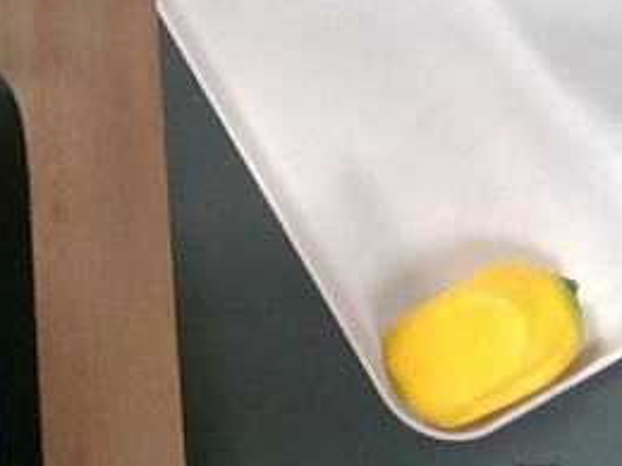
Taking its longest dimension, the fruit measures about 7.8cm.
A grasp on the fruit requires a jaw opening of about 4.8cm.
